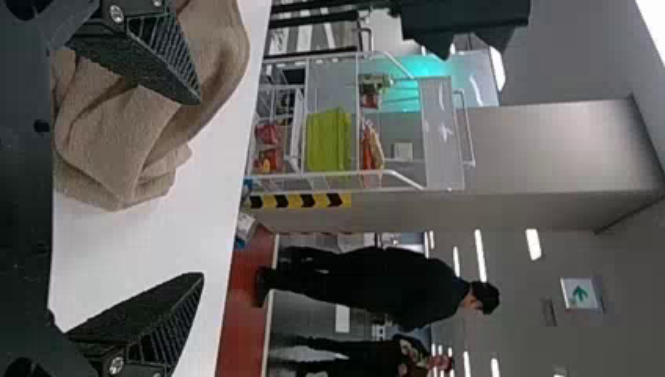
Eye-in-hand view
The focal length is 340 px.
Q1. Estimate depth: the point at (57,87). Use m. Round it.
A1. 0.25 meters

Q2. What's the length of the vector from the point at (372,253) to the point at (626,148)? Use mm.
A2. 1790 millimeters

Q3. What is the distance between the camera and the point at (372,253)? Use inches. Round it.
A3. 101 inches

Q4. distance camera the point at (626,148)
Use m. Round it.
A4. 2.14 meters

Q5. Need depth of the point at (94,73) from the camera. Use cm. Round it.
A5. 25 centimeters

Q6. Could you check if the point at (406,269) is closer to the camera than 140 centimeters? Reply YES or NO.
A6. NO

